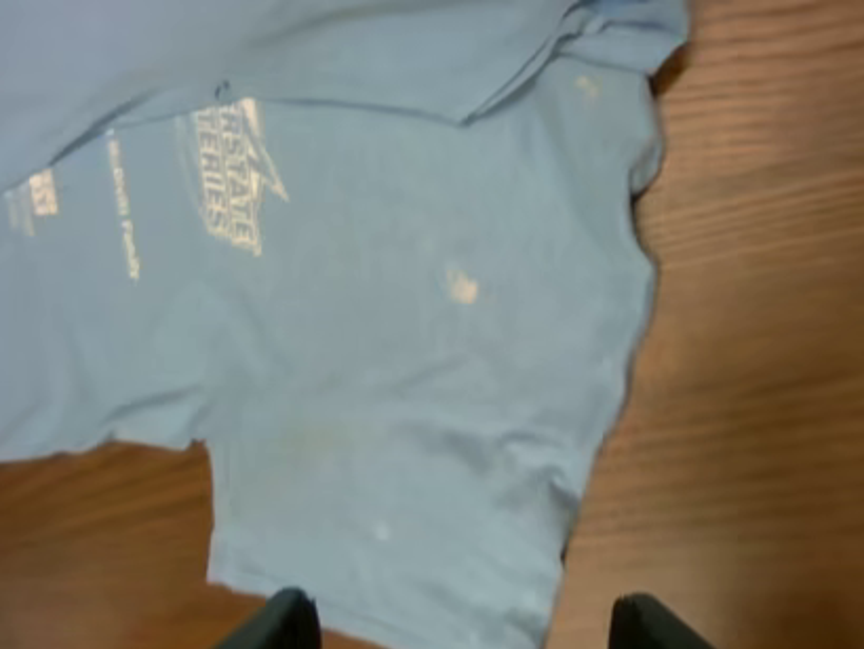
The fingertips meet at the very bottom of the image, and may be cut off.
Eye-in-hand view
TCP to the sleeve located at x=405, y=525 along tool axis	0.231 meters
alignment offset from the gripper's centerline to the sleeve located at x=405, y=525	left by 0.032 meters, down by 0.156 meters
